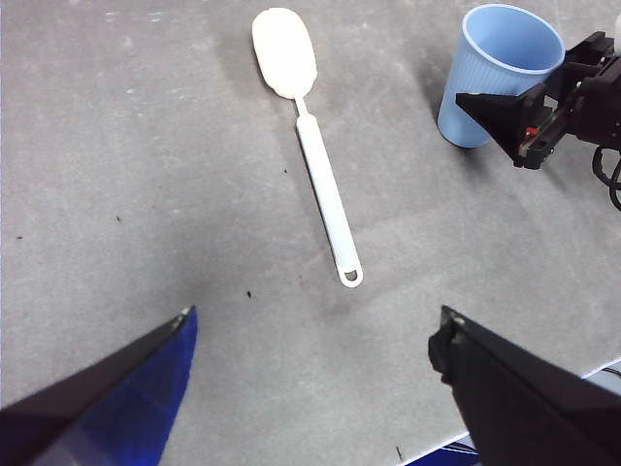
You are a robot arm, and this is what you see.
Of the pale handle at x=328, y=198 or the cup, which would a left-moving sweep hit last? the pale handle
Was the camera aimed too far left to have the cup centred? yes
